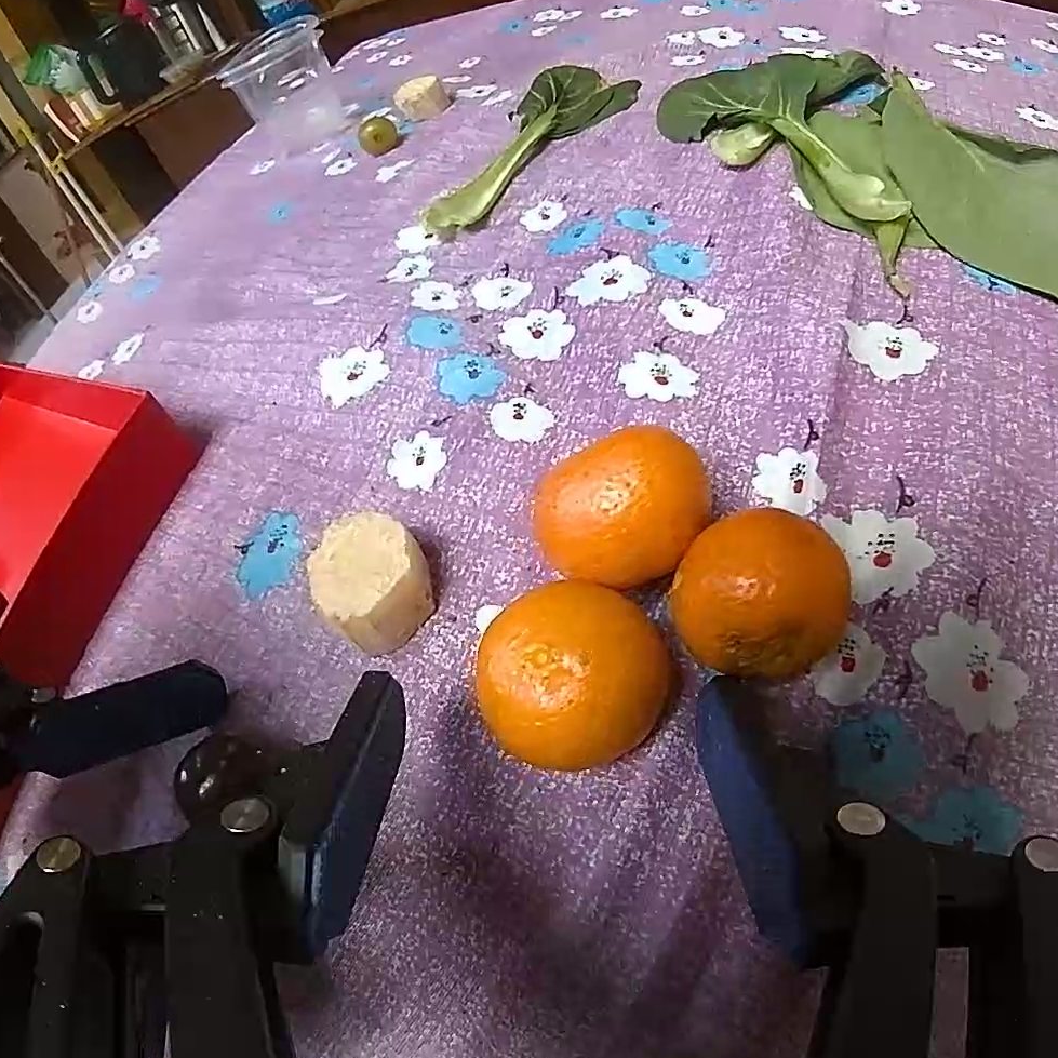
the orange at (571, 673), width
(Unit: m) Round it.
~0.03 m
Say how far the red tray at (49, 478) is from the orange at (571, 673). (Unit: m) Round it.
~0.27 m
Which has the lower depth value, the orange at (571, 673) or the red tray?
the orange
